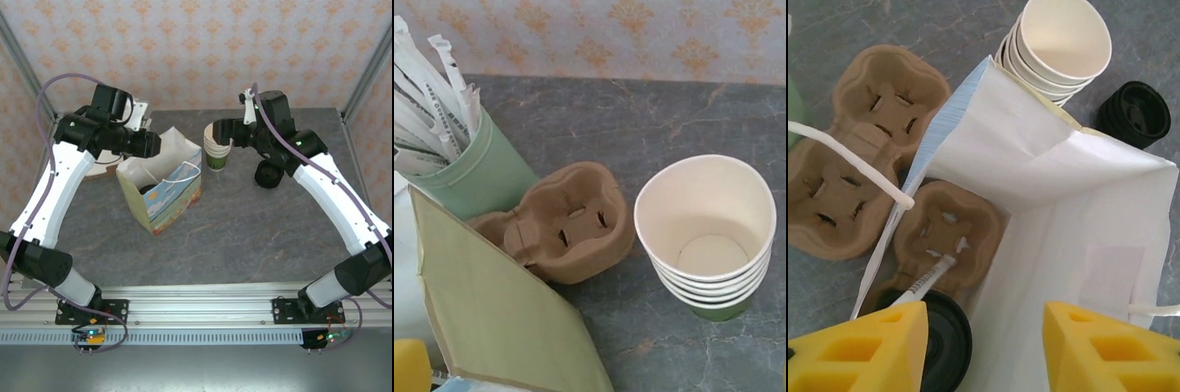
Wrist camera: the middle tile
Input: how far to the bag at (505, 311) from the fingertips
Output: Around 0.174 meters.
